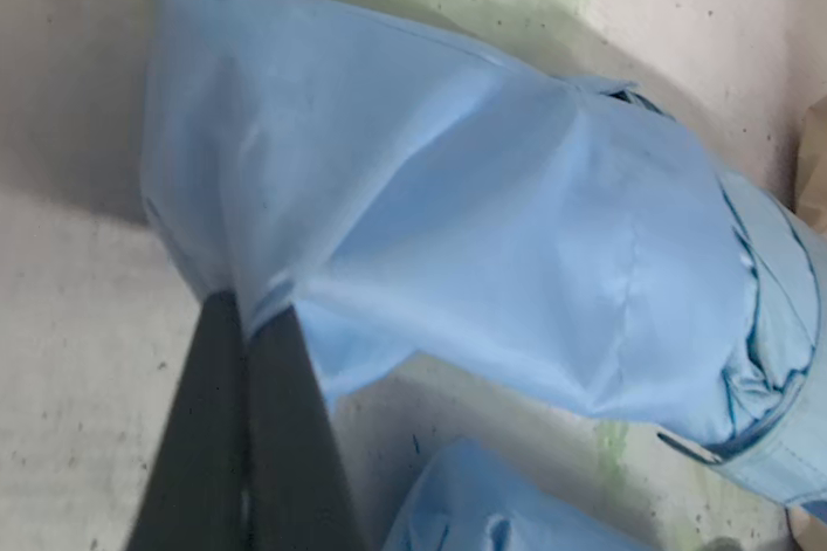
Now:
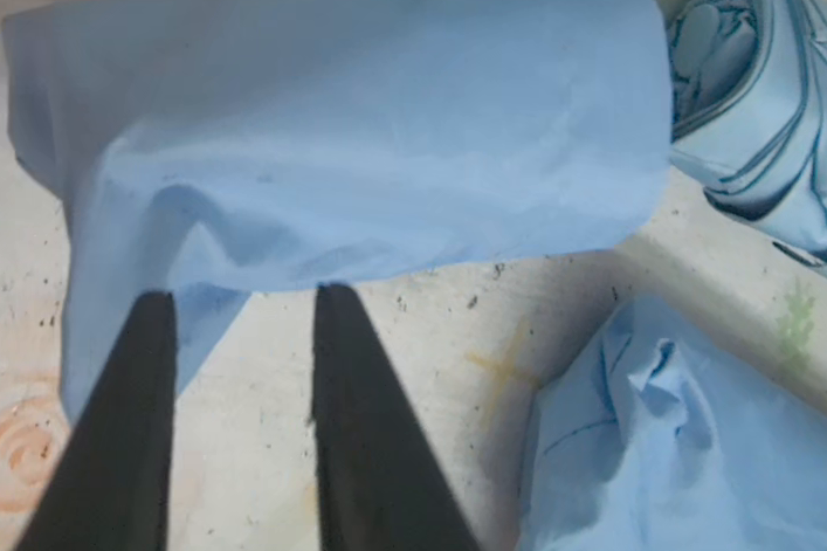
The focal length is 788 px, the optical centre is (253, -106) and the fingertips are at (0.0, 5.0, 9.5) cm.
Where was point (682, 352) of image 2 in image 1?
[519, 533]
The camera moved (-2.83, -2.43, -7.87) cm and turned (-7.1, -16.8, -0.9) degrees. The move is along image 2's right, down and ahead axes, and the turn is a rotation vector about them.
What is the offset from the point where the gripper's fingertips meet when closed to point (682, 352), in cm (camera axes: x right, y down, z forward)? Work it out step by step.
Same point in image 1: (519, 533)
Lens distortion: small
Corrected for the turn = (519, 533) rotated by (7.1, 16.8, 0.9) degrees = (761, 470)
Parallax in y = 470 − 352 = 118 px
Pixels from centre = 470 − (-106) = 576 px
Depth = (focal length × move down − pixels from centre × move ahead) / parallax = (788 × (-2.43) − 576 × (-7.87)) / 118 = (-1914.84 − (-4533.12)) / 118 = 2618.28 / 118 = 22.2 cm
Right of the camera ≈ 12.1 cm
Down from the camera ≈ 12.1 cm
From the fingertips = (right, down, depth) − fingertips = (12.1, 12.1, 22.2) − (0.0, 5.0, 9.5) = (12.1, 7.1, 12.7) cm
If I closed now, would that point be between the fingertips? no
